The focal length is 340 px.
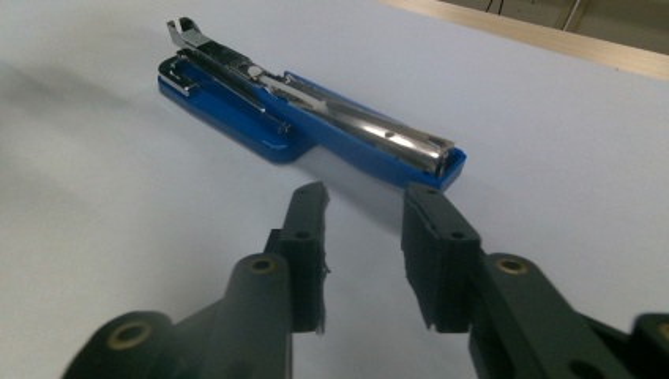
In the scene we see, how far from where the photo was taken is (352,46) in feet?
0.926

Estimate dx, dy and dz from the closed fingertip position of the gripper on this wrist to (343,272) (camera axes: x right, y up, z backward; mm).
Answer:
(-5, -29, -32)

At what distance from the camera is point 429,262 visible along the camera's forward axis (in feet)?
0.249

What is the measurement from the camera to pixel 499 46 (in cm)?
27.9

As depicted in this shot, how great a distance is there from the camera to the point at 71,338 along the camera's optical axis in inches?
5.05

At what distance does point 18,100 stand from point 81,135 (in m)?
0.076

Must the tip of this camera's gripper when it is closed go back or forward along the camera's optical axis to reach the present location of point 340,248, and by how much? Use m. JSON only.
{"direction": "forward", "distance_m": 0.040}

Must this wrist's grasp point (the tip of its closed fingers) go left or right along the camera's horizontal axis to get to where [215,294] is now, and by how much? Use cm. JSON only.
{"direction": "left", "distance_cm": 5.7}

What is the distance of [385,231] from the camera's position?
15.8cm

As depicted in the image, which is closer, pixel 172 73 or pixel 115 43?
pixel 172 73

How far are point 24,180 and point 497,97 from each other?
0.943 feet

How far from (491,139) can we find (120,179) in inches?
8.26

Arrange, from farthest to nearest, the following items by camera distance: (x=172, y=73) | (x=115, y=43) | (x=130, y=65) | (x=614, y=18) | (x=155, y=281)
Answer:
(x=614, y=18)
(x=115, y=43)
(x=130, y=65)
(x=172, y=73)
(x=155, y=281)

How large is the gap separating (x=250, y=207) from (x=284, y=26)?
214 mm

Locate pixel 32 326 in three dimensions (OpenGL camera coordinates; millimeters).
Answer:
(-116, -53, -131)

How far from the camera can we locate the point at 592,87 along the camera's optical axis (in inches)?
9.29

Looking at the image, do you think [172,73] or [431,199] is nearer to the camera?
[431,199]

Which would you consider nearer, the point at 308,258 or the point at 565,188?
the point at 308,258

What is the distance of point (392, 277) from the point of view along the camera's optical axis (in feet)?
0.467

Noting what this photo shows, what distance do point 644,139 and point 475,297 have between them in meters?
0.204

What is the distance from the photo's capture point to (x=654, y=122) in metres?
0.207

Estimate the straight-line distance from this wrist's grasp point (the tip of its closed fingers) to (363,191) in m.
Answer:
0.063

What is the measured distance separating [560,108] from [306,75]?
0.173 m

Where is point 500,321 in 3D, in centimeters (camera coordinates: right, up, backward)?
(2.8, -2.3, -5.8)

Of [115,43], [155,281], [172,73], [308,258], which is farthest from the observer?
[115,43]

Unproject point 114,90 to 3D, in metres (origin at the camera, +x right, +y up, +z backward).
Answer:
(-0.158, 0.071, -0.245)

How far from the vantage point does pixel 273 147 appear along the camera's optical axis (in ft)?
0.607
